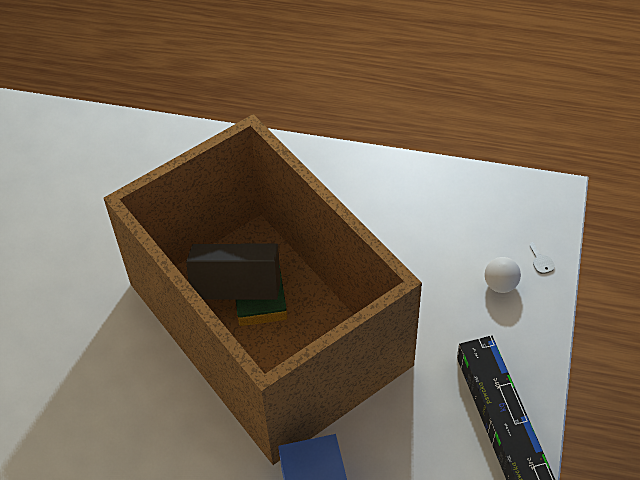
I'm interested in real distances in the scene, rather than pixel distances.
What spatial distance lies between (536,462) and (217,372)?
0.349m

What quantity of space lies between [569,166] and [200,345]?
126.3cm

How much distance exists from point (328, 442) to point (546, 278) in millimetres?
363

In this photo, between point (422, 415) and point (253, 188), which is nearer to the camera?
point (422, 415)

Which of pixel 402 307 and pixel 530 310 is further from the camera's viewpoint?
pixel 530 310

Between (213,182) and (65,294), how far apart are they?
0.766 ft

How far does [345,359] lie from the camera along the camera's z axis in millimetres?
1049

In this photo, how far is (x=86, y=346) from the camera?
3.962 ft

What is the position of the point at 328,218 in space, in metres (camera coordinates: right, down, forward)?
(0.009, -0.024, 1.128)

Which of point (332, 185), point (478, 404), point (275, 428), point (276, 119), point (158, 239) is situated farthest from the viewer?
point (276, 119)

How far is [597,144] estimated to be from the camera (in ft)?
7.165

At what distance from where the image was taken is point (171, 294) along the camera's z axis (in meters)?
1.088

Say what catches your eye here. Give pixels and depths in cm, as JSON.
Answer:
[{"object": "ball", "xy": [502, 274], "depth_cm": 120.5}]

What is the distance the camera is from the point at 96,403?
1.163m

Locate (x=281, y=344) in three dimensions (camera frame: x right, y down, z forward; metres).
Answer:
(-0.045, 0.122, 1.199)

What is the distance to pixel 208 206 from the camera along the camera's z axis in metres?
1.230

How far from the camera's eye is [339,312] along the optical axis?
4.011 ft

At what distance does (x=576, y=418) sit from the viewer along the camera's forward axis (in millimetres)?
1808
